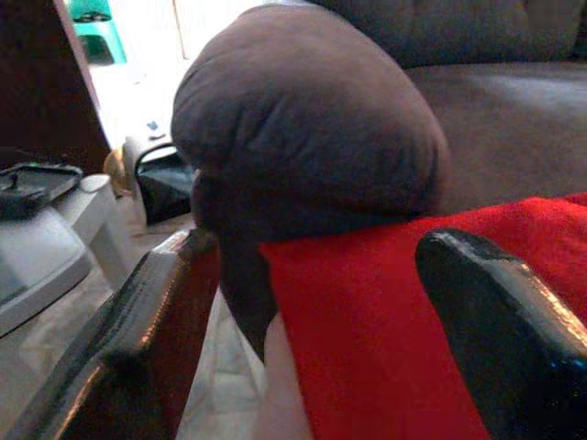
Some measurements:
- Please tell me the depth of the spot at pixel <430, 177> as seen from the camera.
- Maybe 32.3 cm.
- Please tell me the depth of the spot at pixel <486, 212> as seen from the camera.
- Maybe 31.6 cm.
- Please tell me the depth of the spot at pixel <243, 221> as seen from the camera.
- Maybe 36.1 cm.
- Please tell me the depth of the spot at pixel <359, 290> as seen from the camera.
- Maybe 32.0 cm.
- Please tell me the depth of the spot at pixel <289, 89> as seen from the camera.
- Maybe 28.9 cm.
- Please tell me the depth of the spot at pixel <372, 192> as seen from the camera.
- Maybe 31.8 cm.
